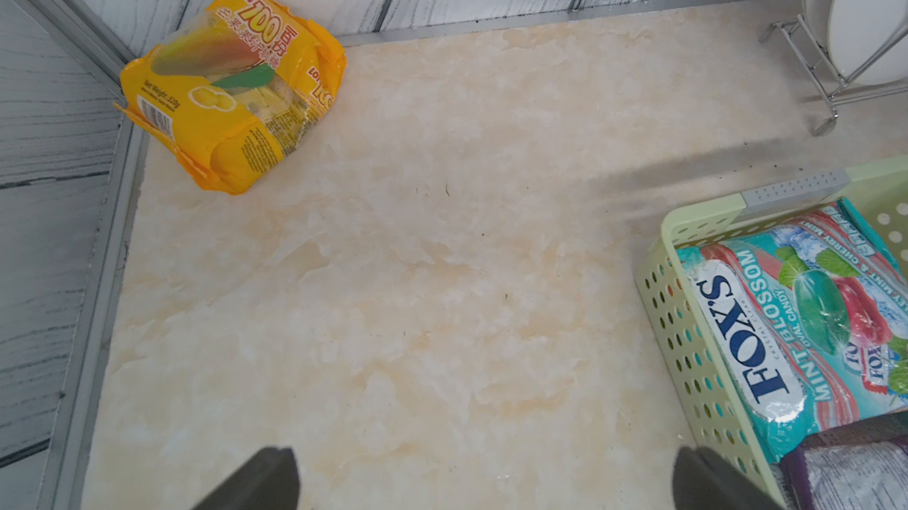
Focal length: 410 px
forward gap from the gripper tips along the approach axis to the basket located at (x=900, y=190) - 22 cm
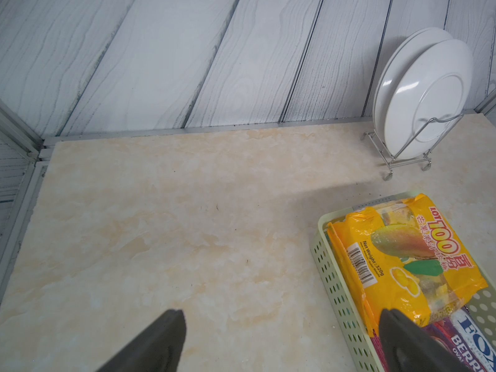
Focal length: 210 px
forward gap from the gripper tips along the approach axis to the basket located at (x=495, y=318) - 12 cm
